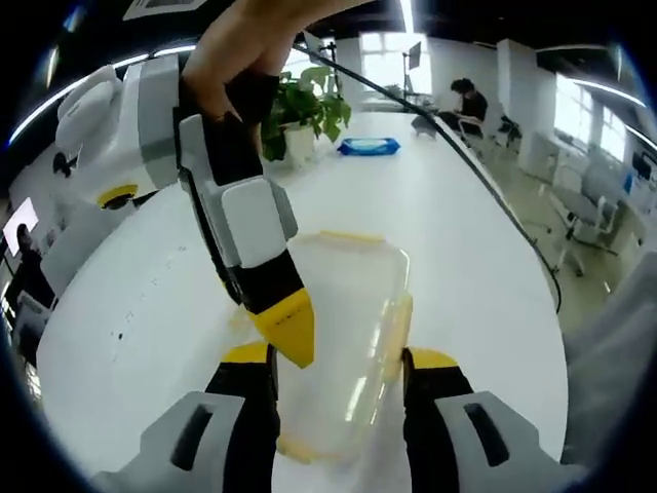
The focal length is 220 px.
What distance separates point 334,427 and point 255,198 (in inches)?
6.95

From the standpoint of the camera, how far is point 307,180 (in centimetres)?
48.4

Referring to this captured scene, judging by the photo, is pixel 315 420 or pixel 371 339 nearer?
pixel 315 420

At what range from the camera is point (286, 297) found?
9.5cm

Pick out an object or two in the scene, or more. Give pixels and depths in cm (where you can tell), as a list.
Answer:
- yellow latch (403, 318)
- clear container (345, 340)
- white table (482, 235): 28.3 cm

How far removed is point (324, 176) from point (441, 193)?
266 millimetres

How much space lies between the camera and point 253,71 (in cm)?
8.1

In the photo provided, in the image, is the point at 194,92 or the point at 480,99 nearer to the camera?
the point at 194,92

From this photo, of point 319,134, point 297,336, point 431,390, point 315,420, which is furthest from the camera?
point 319,134

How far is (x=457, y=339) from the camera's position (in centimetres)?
17.6

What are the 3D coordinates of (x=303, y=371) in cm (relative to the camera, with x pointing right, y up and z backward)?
(-2.9, -11.4, -17.4)

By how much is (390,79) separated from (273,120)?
3955 millimetres

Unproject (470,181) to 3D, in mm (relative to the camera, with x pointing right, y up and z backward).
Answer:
(318, 153, -425)

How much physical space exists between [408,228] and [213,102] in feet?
0.97

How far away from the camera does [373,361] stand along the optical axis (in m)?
0.18

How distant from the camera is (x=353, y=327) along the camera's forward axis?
20.6cm

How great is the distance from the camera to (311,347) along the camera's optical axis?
10.5cm

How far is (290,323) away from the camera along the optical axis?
9.5cm
